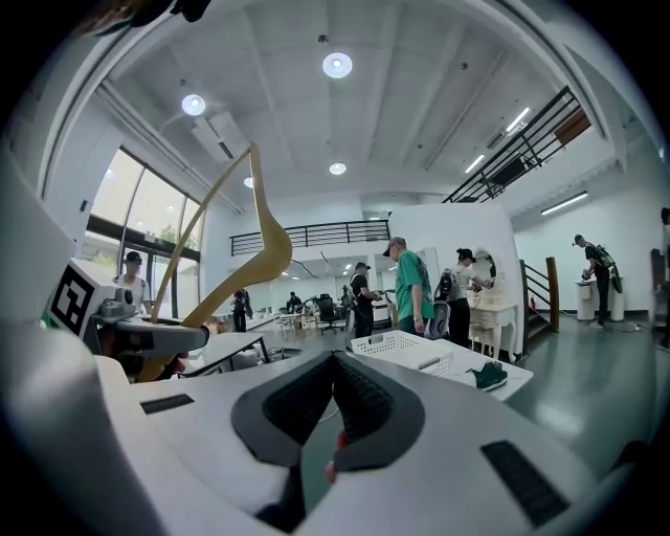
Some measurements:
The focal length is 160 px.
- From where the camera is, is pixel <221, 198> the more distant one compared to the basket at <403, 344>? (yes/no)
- Yes
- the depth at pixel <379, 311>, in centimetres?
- In this image, the depth of pixel <379, 311> is roughly 431.3 centimetres.
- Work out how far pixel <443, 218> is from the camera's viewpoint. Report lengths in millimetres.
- Relative to the camera, pixel <443, 218> sits at a depth of 2692 millimetres.
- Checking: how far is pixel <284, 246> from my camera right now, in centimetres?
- Along the camera's viewing axis, pixel <284, 246> is 24.1 centimetres out.
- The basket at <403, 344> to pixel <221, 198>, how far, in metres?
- Straight-line distance, the basket at <403, 344> to pixel <221, 198>: 6.403 metres.
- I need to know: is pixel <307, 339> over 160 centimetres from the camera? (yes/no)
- Yes
